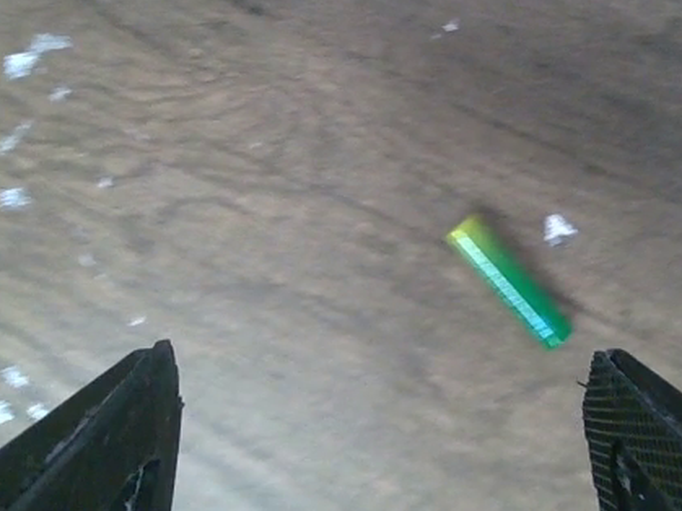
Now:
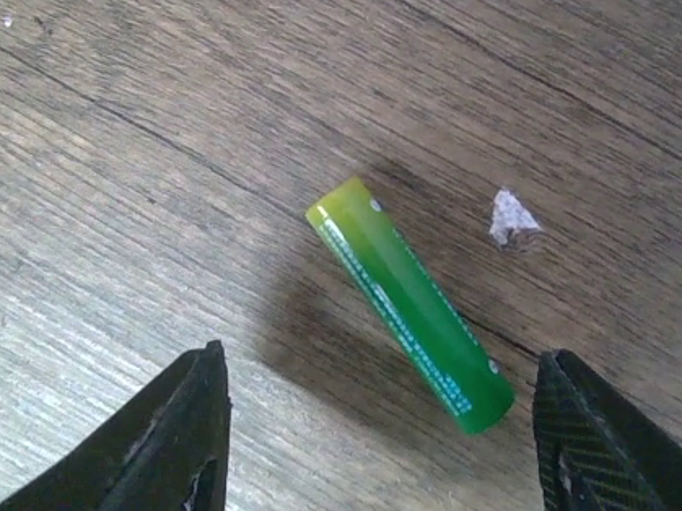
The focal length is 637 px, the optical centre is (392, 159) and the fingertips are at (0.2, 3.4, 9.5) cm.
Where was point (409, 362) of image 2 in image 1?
[510, 318]
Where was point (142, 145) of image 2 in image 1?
[341, 208]
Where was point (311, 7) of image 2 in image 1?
[436, 123]
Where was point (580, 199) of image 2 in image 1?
[594, 215]
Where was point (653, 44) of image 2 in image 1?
[622, 130]
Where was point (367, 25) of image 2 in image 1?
[467, 131]
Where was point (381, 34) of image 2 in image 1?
[476, 135]
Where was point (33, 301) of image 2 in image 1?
[276, 310]
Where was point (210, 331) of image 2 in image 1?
[391, 315]
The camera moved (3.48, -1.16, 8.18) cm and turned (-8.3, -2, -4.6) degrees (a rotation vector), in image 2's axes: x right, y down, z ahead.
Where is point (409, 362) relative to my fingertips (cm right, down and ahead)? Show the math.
In image 1: (510, 318)
Lens distortion: small
Without the rotation = (510, 318) rotated by (8.3, 2, 4.6) degrees = (521, 233)
Shift in y = 233 - 362 = -129 px
Pixels from centre = 233 - 159 = 74 px
Depth = (focal length × move down - pixels from centre × move ahead) / shift = (637 × (-1.16) - 74 × 8.18) / (-129) = (-738.92 - 605.32) / (-129) = -1344.24 / (-129) = 10.4 cm
Right of the camera = (x - centre x) × depth / focal length = (409 - 392) × 10.4 / 637 = 0.3 cm
Down from the camera = (y - centre y) × depth / focal length = (362 - 159) × 10.4 / 637 = 3.3 cm
Offset = (right, down, depth) - fingertips = (0.3, 3.3, 10.4) - (0.2, 3.4, 9.5) = (0.1, -0.1, 0.9) cm
Is that point where the fingertips would close? maybe
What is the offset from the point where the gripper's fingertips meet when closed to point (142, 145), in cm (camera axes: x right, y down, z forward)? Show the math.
In image 1: (341, 208)
Lens distortion: small
Without the rotation = (341, 208) rotated by (8.3, 2, 4.6) degrees = (363, 112)
Shift in x = 363 - 142 = 221 px
Pixels from centre = 363 - 392 = -29 px
Depth = (focal length × move right - pixels from centre × move ahead) / shift = (637 × 3.48 - (-29) × 8.18) / 221 = (2216.76 - (-237.22)) / 221 = 2453.98 / 221 = 11.1 cm
Right of the camera = (x - centre x) × depth / focal length = (142 - 392) × 11.1 / 637 = -4.4 cm
Down from the camera = (y - centre y) × depth / focal length = (145 - 159) × 11.1 / 637 = -0.2 cm
Offset = (right, down, depth) - fingertips = (-4.4, -0.2, 11.1) - (0.2, 3.4, 9.5) = (-4.6, -3.6, 1.6) cm
Is that point where the fingertips would close? no
